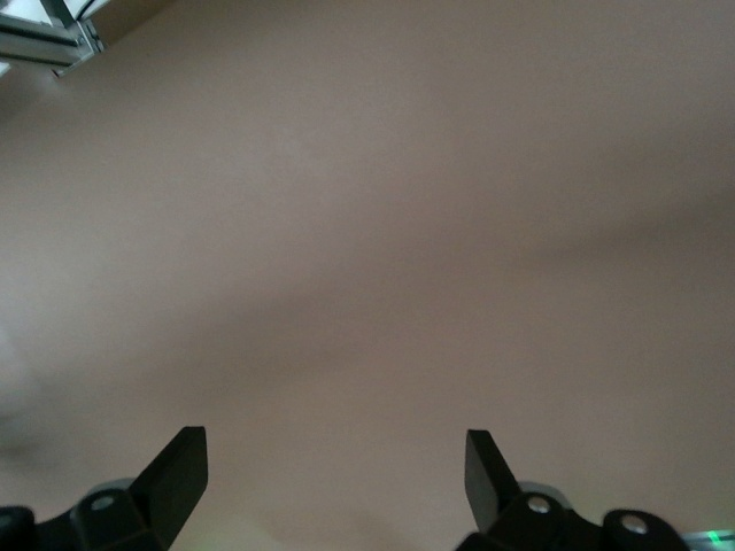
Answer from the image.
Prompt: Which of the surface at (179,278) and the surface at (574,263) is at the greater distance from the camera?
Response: The surface at (179,278).

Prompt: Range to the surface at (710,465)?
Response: 21.9 inches.

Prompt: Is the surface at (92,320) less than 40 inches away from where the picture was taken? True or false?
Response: True.

